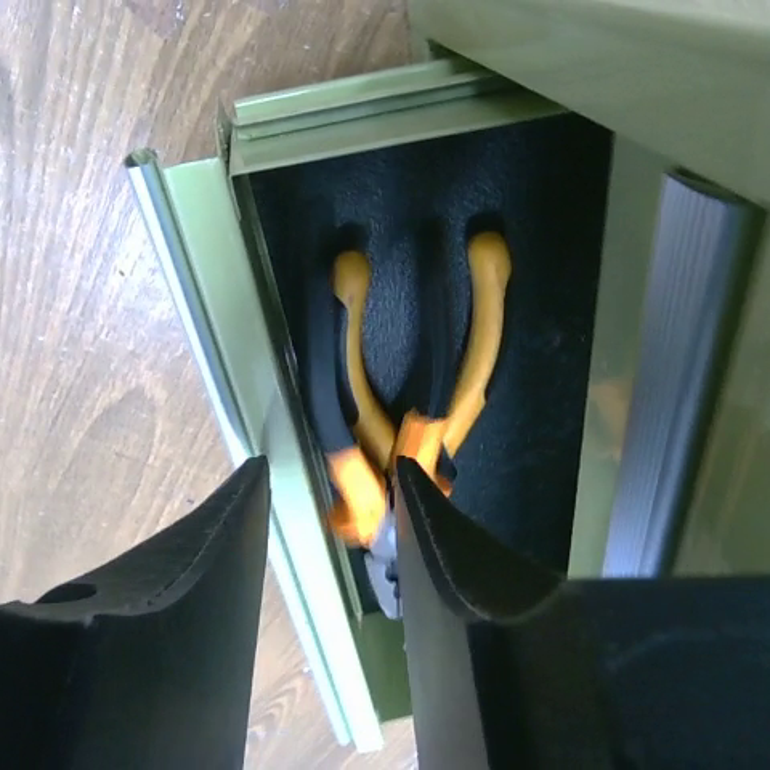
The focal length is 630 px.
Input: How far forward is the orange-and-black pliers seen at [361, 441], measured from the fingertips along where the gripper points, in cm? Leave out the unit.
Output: 4.1
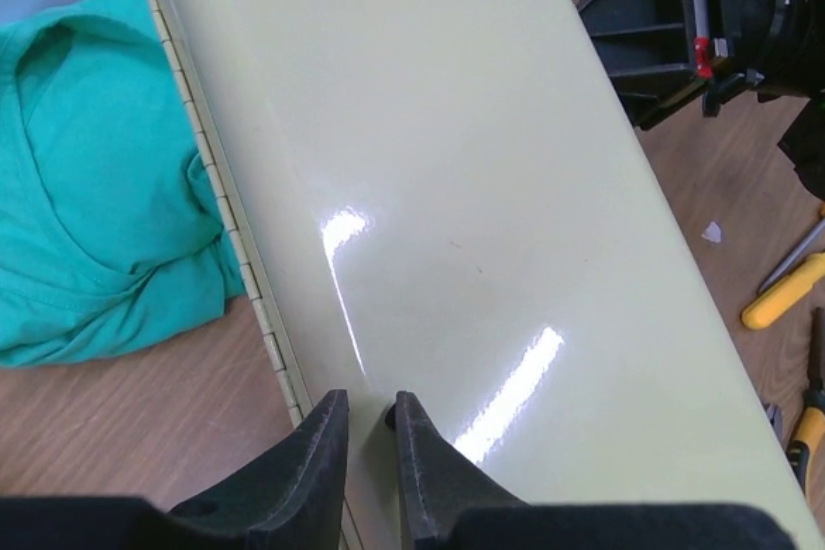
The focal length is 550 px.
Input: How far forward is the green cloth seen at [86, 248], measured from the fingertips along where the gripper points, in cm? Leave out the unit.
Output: 14.4
